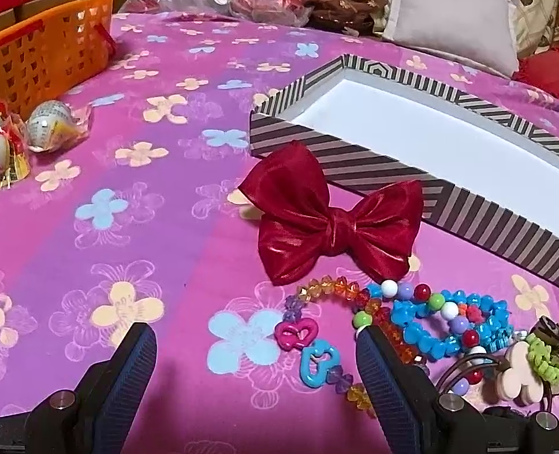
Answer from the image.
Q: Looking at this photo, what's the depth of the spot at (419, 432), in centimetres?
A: ~6.7 cm
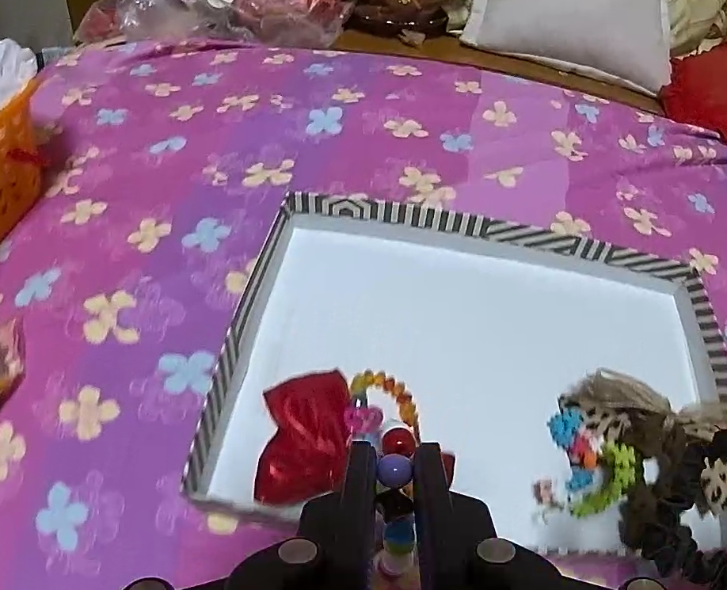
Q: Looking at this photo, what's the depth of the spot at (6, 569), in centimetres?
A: ~20.0 cm
